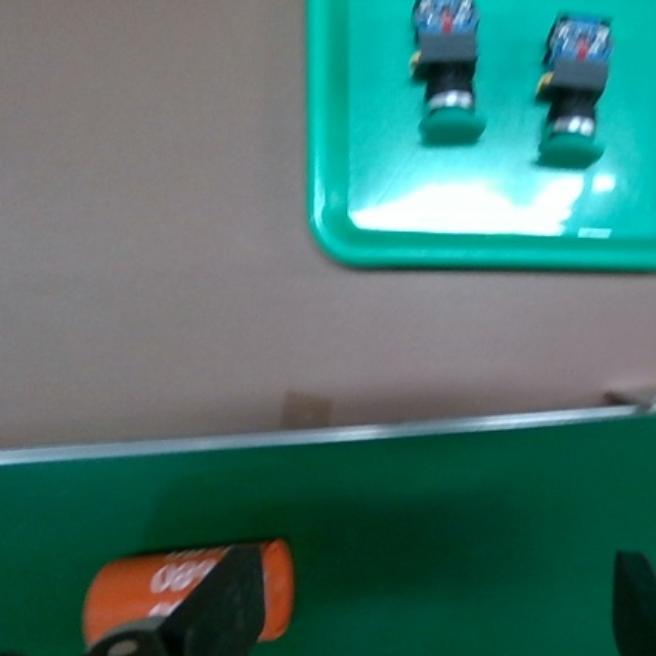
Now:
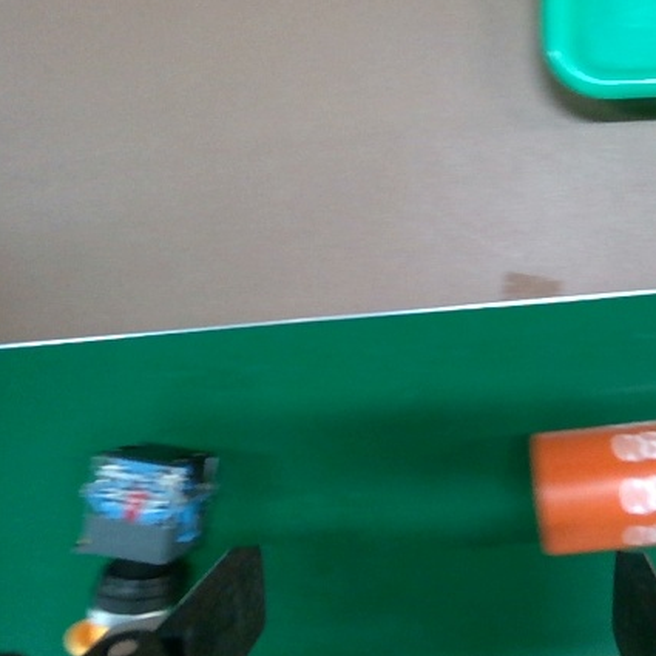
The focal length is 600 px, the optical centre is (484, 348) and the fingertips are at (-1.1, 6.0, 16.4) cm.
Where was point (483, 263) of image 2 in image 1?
[264, 384]
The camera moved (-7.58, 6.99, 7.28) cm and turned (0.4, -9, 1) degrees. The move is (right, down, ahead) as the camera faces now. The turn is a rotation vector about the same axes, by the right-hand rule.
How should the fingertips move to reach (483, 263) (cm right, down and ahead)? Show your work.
Same point in image 1: (264, 384)
Lens distortion: small
With the camera's turn undone = (264, 384) rotated by (-0.4, 9, -1) degrees = (366, 389)
Disparity in y = 389 - 263 = 126 px
Pixels from centre = 389 - 348 = 41 px
Depth = (focal length * move down - pixels from centre * move ahead) / disparity = (600 * 6.99 - 41 * 7.28) / 126 = (4194 - 298.48) / 126 = 3895.52 / 126 = 30.9 cm
Right of the camera = (x - centre x) * depth / focal length = (483 - 484) * 30.9 / 600 = -0.1 cm
Down from the camera = (y - centre y) * depth / focal length = (263 - 348) * 30.9 / 600 = -4.4 cm
From the fingertips = (right, down, depth) - fingertips = (-0.1, -4.4, 30.9) - (-1.1, 6.0, 16.4) = (1.0, -10.4, 14.5) cm
Between the fingers? no
